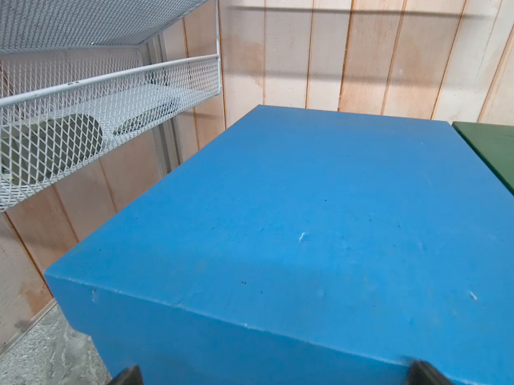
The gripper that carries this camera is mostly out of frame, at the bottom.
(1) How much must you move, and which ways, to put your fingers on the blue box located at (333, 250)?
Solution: Go 29 millimetres to the right, 11 millimetres up and 56 millimetres forward.
